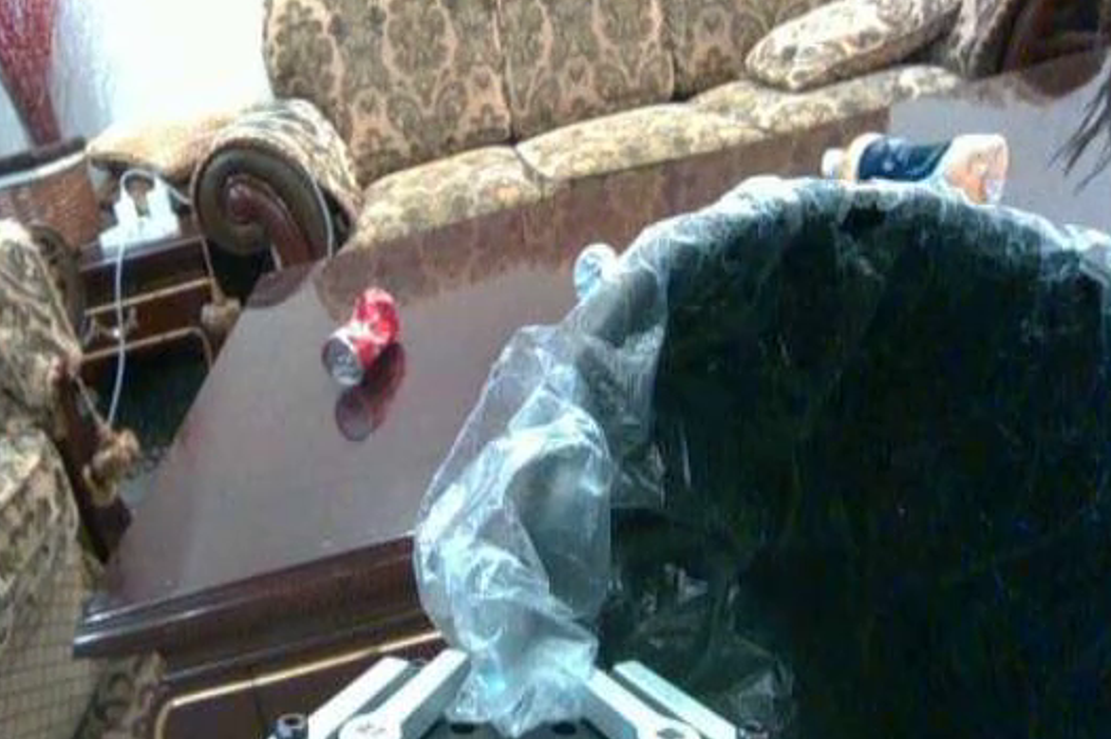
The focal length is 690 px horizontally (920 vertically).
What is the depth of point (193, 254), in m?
1.754
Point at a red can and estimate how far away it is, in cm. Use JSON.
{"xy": [353, 349], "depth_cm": 77.4}
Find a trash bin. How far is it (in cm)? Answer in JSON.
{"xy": [807, 471], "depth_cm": 21.2}
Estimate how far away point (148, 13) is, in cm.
229.0
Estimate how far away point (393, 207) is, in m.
1.729
